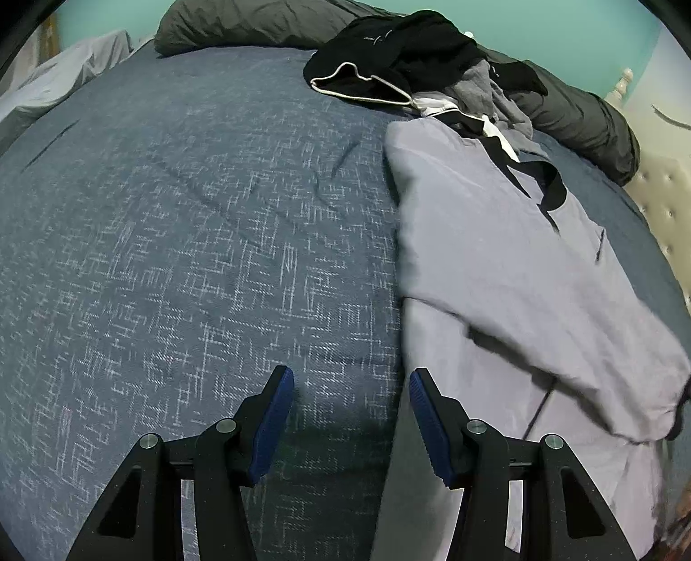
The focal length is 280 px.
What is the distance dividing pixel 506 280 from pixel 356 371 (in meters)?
0.137

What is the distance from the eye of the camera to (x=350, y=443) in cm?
14.2

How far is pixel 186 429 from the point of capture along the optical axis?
0.125m

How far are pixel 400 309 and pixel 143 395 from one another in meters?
0.178

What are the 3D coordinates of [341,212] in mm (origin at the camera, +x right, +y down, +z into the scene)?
(-4, -57, 230)

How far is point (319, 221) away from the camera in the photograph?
0.219 m

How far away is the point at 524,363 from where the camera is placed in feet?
0.571

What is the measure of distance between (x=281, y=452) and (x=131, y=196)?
0.814 ft

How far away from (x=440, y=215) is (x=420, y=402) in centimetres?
16.1

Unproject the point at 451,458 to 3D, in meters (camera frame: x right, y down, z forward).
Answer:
(0.030, 0.049, 0.064)

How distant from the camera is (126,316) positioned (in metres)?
0.145

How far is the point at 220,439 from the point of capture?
2.62 inches

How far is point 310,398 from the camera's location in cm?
15.2

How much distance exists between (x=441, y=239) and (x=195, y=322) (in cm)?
17.9

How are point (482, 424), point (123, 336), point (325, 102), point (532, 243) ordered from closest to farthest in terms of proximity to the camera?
point (482, 424)
point (123, 336)
point (532, 243)
point (325, 102)

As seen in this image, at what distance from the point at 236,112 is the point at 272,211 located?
0.210 metres

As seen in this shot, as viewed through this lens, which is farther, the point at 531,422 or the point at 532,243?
the point at 532,243

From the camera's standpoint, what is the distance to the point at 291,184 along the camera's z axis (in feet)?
0.779

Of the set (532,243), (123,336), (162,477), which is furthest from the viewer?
(532,243)

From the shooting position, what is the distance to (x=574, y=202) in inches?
14.05

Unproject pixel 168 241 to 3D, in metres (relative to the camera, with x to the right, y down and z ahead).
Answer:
(-0.132, -0.032, 0.181)

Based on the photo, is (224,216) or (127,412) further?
(224,216)

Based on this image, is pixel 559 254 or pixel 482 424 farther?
pixel 559 254
